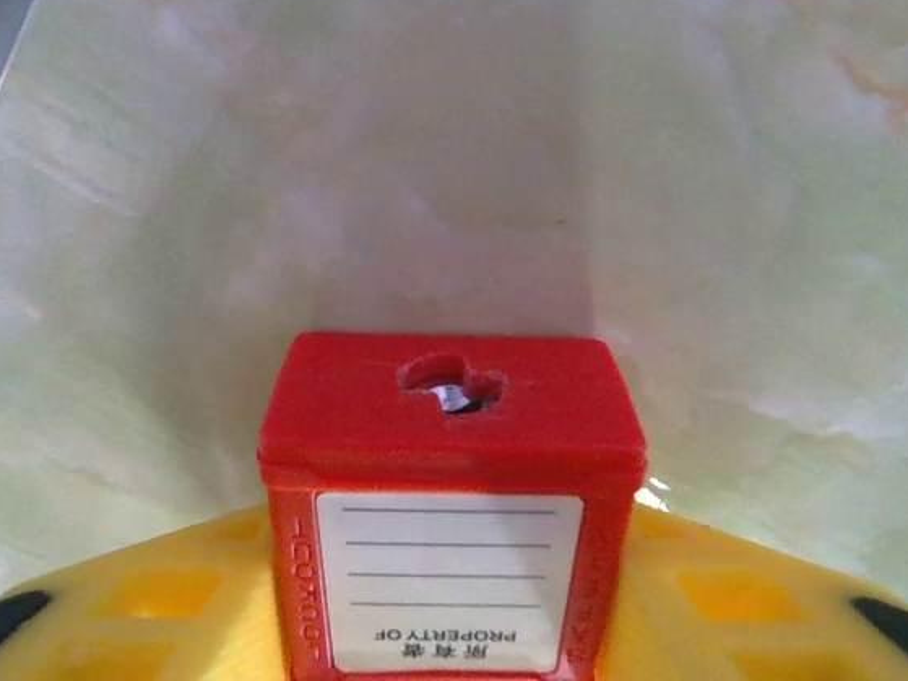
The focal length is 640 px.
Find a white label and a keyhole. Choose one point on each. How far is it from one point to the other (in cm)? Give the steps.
White label: pixel (450, 600), depth ≈ 7.0 cm
Keyhole: pixel (450, 382), depth ≈ 7.5 cm
Gap in the image plane ≈ 2.3 cm
Depth gap = 7.5 - 7.0 = 0.5 cm
Total distance = √(gap in the image plane² + depth gap²) = √(2.3² + 0.5²) = 2.4 cm
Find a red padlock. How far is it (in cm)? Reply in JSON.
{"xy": [450, 535], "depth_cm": 6.6}
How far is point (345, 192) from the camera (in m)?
0.069
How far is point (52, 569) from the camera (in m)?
0.100
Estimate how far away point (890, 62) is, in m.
0.063
